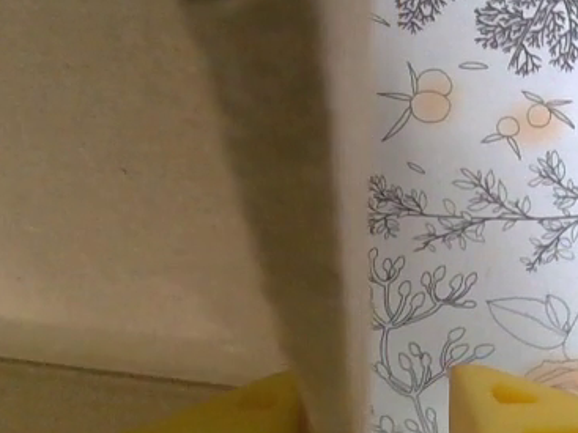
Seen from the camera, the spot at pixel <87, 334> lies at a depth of 197 millimeters.
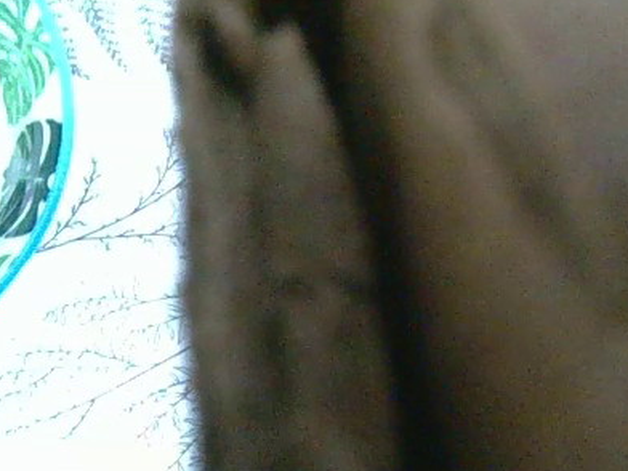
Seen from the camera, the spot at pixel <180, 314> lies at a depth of 197 millimeters.
